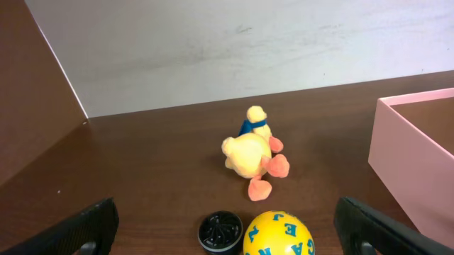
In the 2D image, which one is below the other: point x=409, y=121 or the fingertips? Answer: The fingertips
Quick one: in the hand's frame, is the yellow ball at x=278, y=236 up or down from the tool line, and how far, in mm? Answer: Down: 107 mm
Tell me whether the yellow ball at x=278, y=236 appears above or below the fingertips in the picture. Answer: Below
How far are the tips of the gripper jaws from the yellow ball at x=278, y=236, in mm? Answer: About 138 mm
